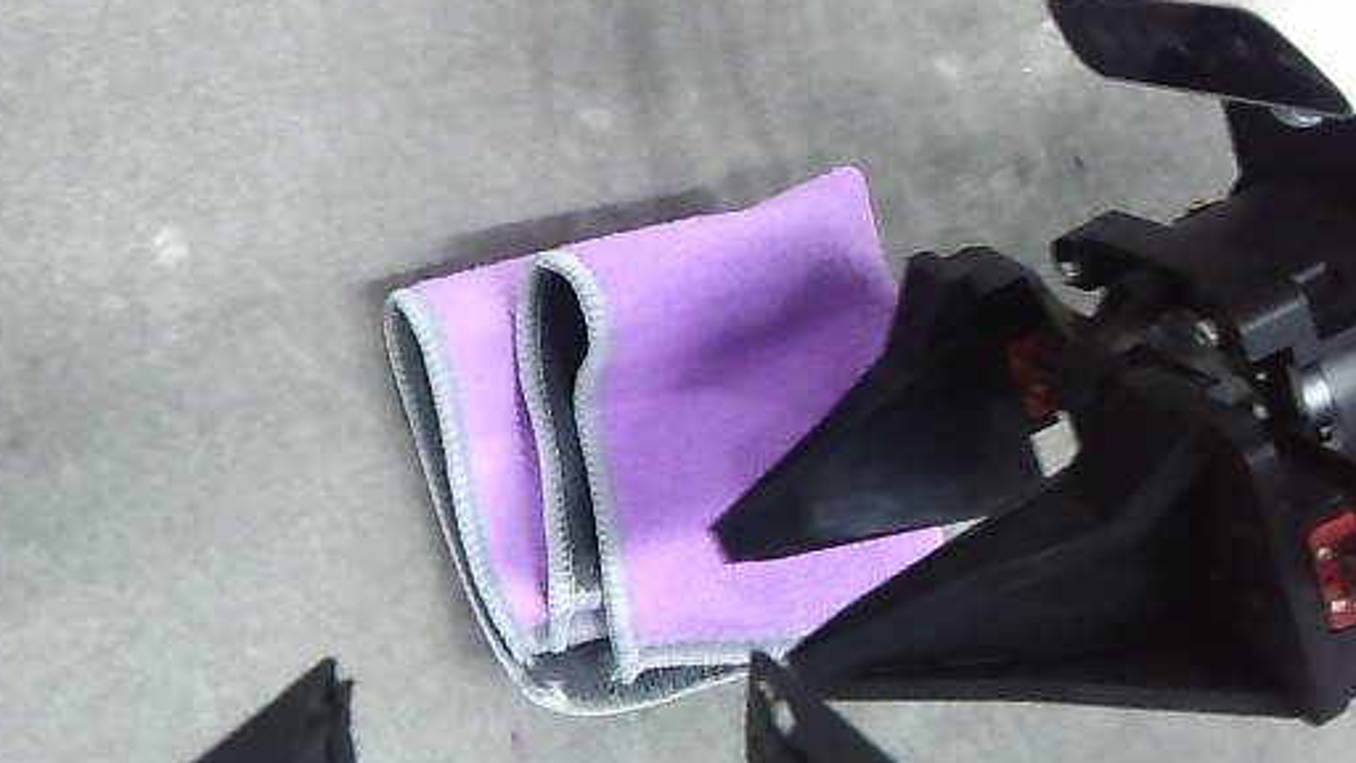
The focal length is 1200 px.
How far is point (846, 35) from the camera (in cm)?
38.5
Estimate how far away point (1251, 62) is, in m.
0.177
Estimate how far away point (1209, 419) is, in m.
0.183
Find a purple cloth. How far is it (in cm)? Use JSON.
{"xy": [602, 385], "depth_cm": 30.5}
